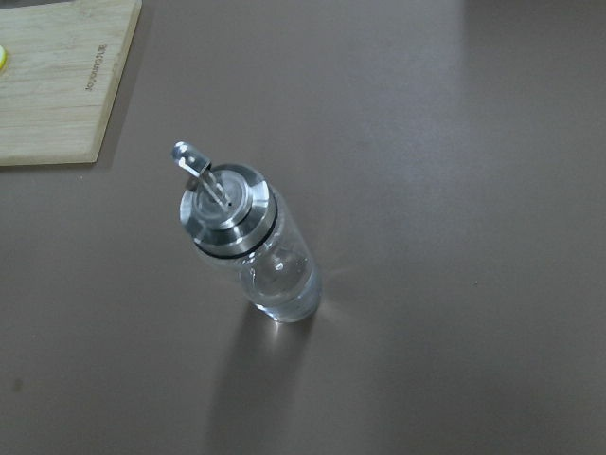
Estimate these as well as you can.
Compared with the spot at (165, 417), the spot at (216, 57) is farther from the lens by 14.6 centimetres.
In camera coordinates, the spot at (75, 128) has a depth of 47.8 centimetres.
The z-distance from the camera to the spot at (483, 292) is 35.5 centimetres.
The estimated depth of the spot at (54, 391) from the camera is 38.2 centimetres.
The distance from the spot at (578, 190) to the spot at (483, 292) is 12.4 centimetres.
